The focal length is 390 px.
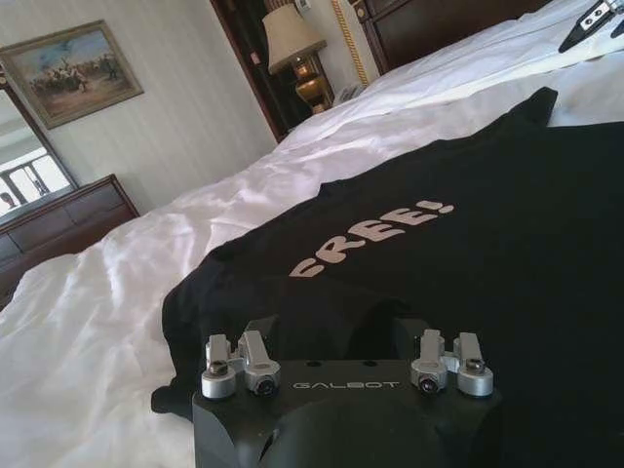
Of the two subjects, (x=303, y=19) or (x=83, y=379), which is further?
(x=303, y=19)

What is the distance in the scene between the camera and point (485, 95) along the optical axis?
2.261 ft

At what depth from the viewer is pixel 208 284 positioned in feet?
1.210

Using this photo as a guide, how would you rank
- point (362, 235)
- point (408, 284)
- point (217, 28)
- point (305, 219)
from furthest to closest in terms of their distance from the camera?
point (217, 28)
point (305, 219)
point (362, 235)
point (408, 284)

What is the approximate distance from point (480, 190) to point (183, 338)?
0.990 ft

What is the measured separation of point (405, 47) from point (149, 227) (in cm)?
175.2

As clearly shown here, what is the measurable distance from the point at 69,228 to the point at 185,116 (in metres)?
1.398

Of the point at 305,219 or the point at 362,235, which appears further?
the point at 305,219

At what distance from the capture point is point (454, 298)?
23.1cm

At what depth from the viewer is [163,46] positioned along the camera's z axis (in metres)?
3.255

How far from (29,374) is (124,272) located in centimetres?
28.7

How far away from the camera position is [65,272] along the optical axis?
1013 millimetres

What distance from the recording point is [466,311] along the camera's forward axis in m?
0.219

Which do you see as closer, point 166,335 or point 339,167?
point 166,335

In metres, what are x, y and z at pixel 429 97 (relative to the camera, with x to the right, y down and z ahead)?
(0.279, -0.339, 0.914)

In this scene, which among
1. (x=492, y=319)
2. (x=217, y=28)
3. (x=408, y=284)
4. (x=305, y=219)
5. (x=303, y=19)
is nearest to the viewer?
(x=492, y=319)

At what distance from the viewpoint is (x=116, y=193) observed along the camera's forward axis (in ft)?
8.916

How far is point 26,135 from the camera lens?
9.118 feet

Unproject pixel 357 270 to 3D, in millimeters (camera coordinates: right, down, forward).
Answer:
(34, 24, 296)

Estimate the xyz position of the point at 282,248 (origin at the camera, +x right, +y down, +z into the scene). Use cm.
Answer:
(-3.3, 0.9, 41.1)

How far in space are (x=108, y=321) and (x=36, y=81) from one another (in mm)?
3172

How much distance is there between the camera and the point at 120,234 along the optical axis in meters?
1.220

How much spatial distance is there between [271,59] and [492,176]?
245.5cm
